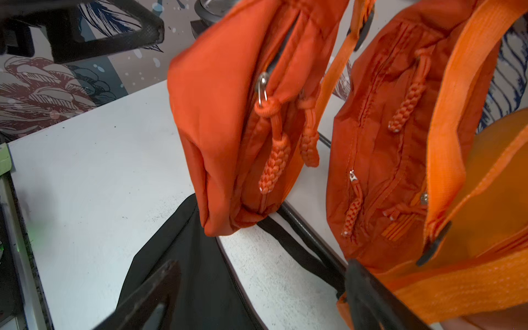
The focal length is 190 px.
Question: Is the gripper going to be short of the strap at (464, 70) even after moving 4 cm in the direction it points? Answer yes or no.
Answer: Yes

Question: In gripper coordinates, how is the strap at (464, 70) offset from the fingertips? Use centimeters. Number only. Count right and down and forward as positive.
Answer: 14.0, -8.4, 8.1

